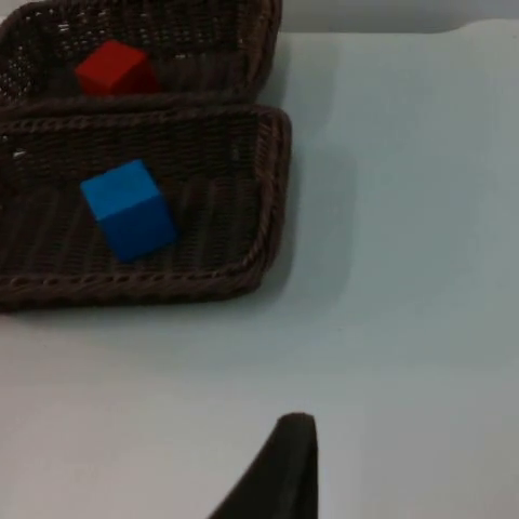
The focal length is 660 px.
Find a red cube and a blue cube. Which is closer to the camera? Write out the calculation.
Red cube: pixel (116, 69), depth ≈ 60.8 cm
Blue cube: pixel (123, 197), depth ≈ 49.9 cm
Depths: 49.9 < 60.8
Closer to the camera: blue cube
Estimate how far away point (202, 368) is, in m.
0.467
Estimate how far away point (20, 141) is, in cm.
57.9
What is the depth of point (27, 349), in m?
0.496
